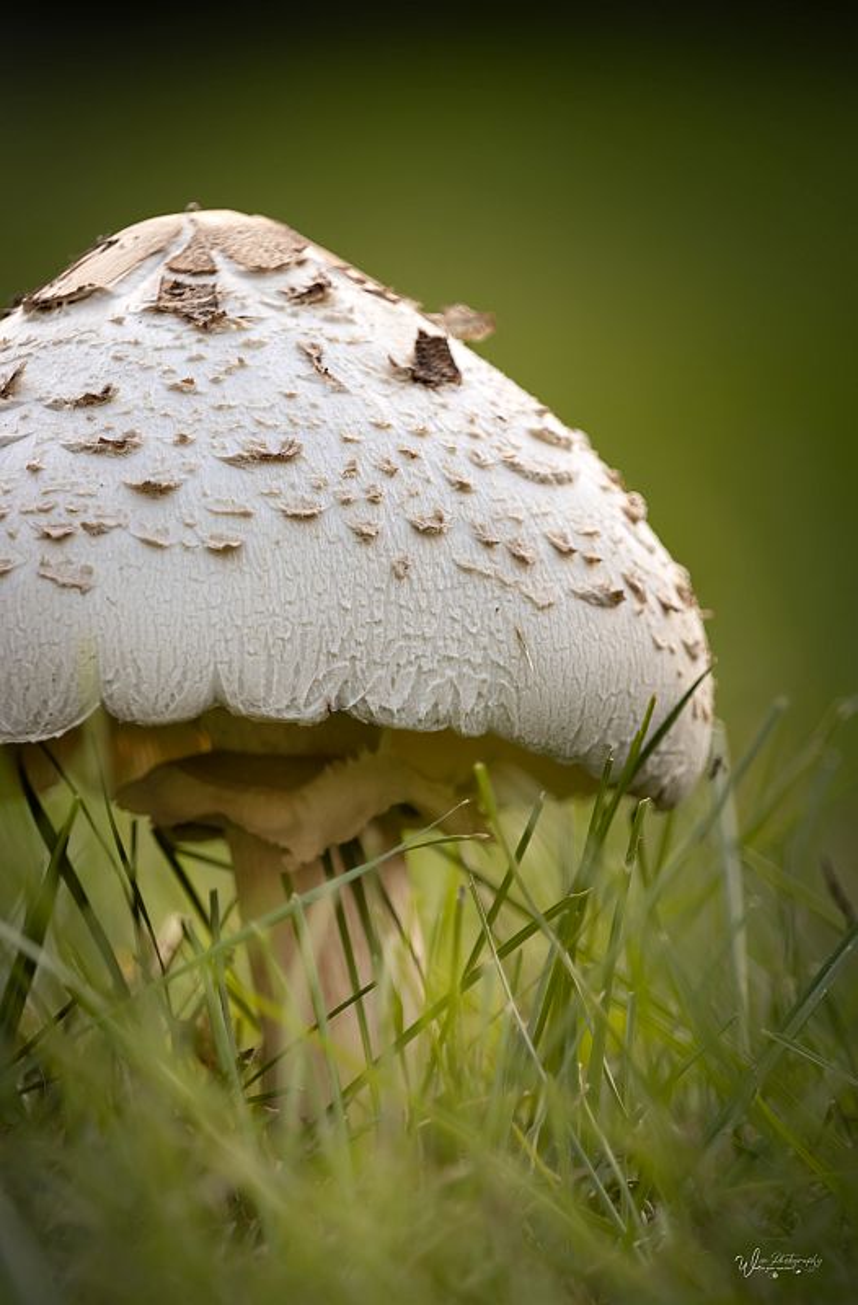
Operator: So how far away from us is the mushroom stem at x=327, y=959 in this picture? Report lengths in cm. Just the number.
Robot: 33.1
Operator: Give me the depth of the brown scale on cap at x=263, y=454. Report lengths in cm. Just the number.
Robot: 28.9
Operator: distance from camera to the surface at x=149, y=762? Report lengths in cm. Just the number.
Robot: 31.2
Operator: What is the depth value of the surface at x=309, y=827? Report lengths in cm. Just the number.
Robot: 31.7
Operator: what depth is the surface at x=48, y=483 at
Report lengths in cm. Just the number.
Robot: 28.5
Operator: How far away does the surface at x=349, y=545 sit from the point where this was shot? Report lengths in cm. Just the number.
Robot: 28.7
